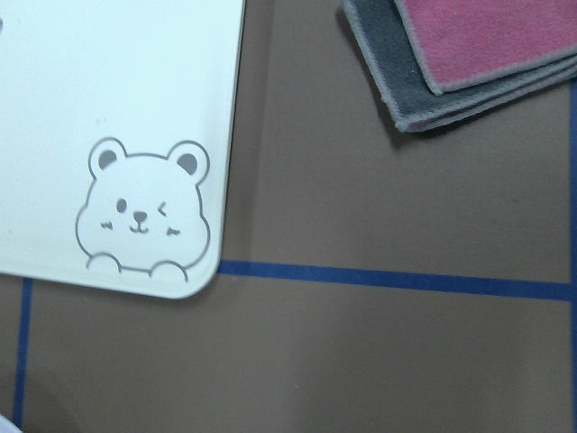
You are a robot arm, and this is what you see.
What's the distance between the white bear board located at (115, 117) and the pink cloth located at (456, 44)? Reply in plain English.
Best guess: 25.2 centimetres.

